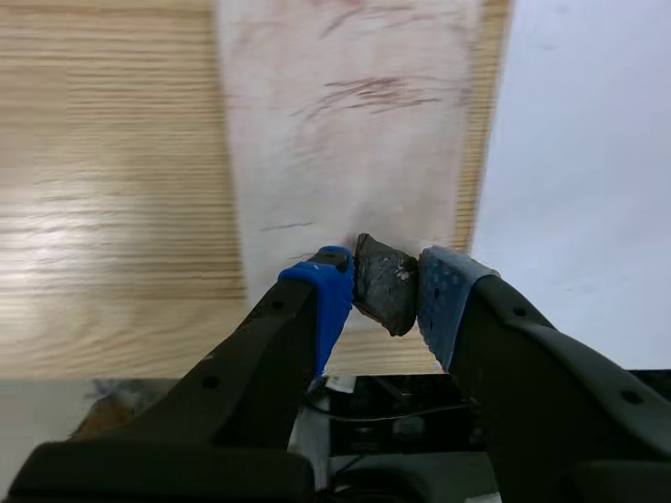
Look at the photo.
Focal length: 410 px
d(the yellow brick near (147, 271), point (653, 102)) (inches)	Yellow brick not visible.
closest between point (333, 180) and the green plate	Not found.
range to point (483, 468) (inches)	16.4
